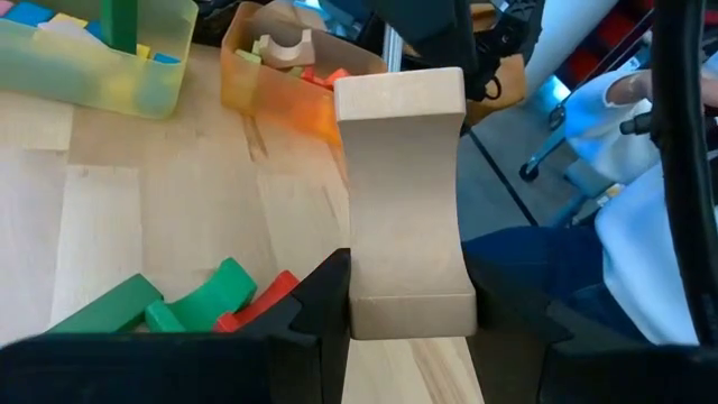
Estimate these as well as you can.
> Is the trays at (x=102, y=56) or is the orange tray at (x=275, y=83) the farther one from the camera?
orange tray
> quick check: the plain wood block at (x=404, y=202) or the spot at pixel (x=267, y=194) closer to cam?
plain wood block at (x=404, y=202)
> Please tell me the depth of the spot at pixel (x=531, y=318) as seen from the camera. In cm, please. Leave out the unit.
6.5
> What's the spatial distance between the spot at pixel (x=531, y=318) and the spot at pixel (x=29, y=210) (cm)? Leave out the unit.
31.0
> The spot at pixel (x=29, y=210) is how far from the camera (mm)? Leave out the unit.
242
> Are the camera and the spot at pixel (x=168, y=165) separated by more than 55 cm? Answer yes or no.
No
